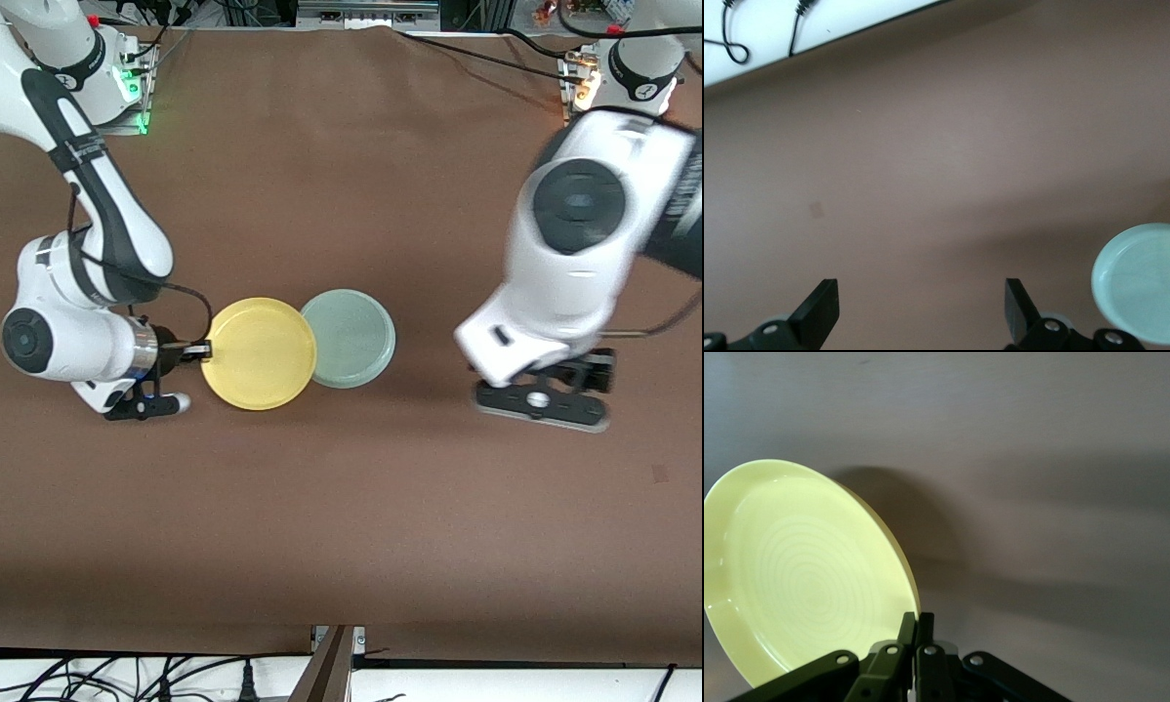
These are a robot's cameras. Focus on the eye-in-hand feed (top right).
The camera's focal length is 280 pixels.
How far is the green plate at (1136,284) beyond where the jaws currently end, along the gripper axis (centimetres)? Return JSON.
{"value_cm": 23.9}
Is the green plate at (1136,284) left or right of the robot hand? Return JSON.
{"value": "right"}
